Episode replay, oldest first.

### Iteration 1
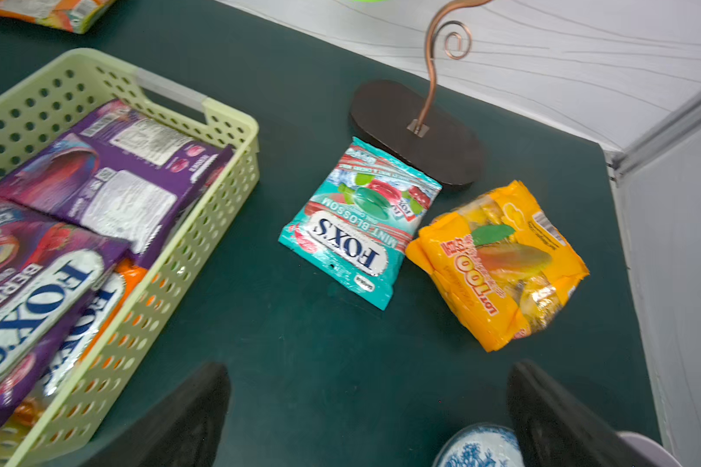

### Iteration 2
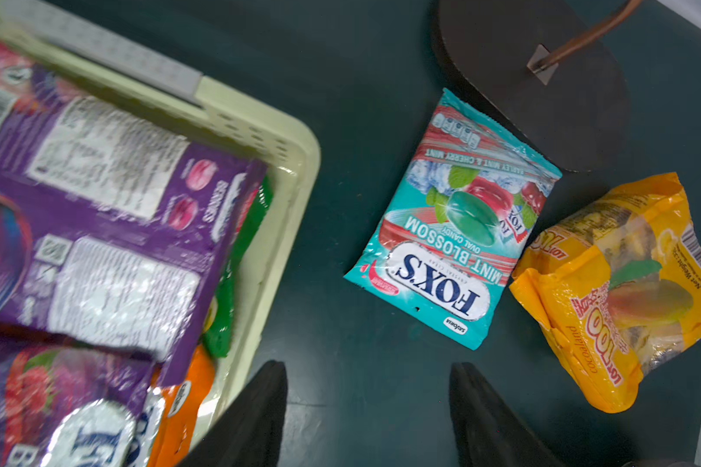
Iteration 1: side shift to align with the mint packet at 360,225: Left 0.6 cm
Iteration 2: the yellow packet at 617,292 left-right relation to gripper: Right
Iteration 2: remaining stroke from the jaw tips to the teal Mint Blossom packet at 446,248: 14.2 cm
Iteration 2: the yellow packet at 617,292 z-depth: 24.2 cm
